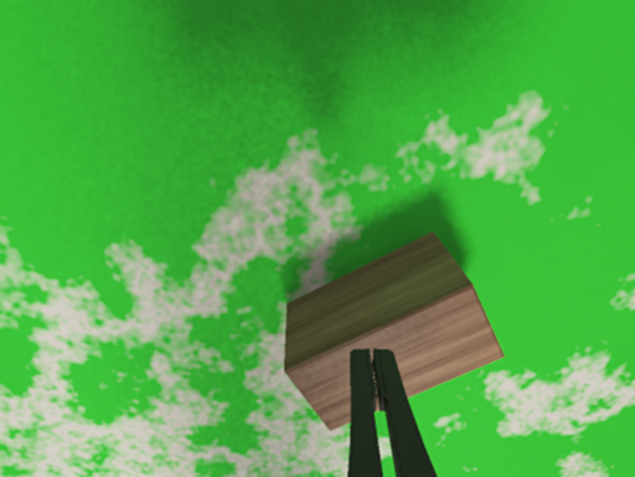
Operator: Verify: the block at <392, 314> has smaller depth from the camera than pixel <76, 456>. Answer in JSON.
Robot: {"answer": true}
Operator: Verify: pixel <598, 268> has smaller depth from the camera than pixel <452, 355>. Answer in JSON.
Robot: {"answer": false}
Operator: Verify: pixel <78, 179> has smaller depth from the camera than pixel <25, 391>. Answer in JSON.
Robot: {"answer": true}
Operator: Verify: pixel <99, 102> has smaller depth from the camera than pixel <114, 442>. Answer in JSON.
Robot: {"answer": true}
